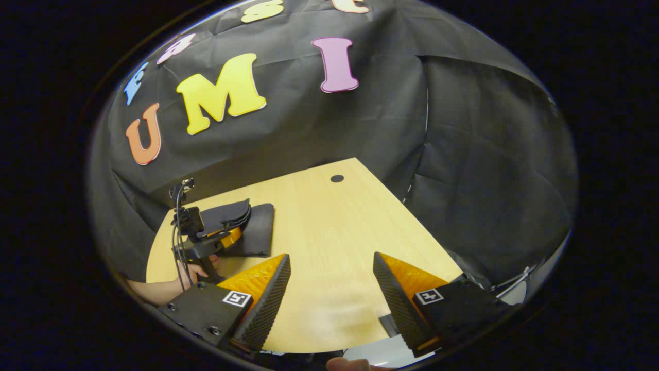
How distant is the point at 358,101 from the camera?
1.910 feet

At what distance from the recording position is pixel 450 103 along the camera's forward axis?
0.504 metres

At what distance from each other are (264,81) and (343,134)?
41.2cm

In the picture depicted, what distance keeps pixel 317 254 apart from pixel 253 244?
0.608 feet

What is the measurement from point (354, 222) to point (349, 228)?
0.026 metres

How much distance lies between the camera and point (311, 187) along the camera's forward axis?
0.616 m

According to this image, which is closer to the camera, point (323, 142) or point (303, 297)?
point (303, 297)

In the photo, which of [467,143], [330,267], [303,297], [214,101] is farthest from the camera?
[467,143]

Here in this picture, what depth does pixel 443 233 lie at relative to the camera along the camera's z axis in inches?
34.20

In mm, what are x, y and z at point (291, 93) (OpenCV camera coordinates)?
(-143, -393, 485)

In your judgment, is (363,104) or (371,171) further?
(371,171)

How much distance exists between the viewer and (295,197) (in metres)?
0.581

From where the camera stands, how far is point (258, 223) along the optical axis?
460mm

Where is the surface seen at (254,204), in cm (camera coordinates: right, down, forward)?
(-29.4, 6.3, 57.6)

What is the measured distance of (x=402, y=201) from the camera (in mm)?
1081

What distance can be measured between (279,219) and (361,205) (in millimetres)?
259

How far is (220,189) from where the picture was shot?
0.658 metres

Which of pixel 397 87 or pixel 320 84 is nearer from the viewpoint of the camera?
pixel 320 84

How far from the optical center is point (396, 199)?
1.632ft

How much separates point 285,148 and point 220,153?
0.894 ft

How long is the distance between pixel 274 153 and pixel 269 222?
32.4 centimetres

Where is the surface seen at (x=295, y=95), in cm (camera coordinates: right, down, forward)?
(-13.1, -38.8, 49.5)

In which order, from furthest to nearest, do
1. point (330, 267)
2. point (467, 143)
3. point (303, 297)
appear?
point (467, 143) > point (330, 267) > point (303, 297)
